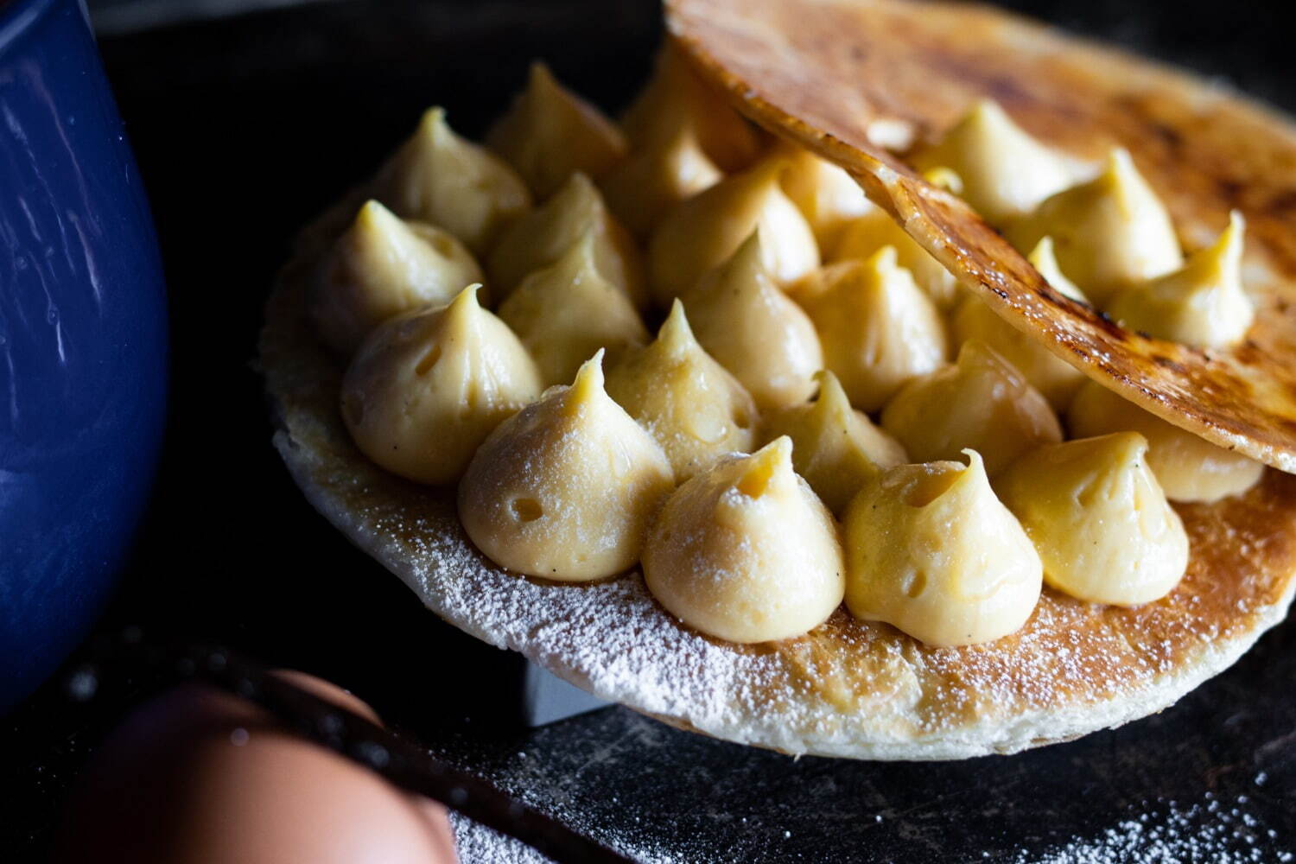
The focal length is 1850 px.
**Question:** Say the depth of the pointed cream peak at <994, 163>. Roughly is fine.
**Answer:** approx. 352 mm

